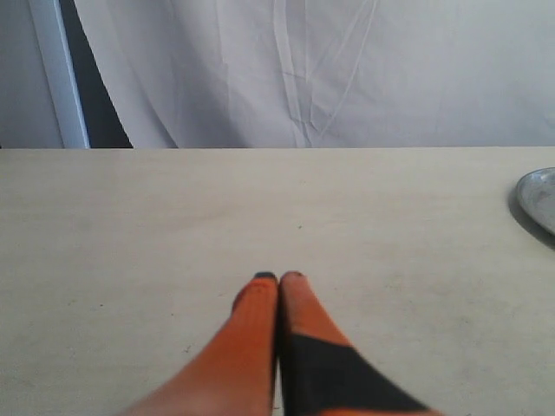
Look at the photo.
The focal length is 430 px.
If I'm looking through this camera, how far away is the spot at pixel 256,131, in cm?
Approximately 81.9 cm

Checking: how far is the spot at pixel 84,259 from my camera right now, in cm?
Approximately 43.6 cm

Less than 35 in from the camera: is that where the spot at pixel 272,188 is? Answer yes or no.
Yes

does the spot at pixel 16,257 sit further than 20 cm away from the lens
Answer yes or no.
Yes

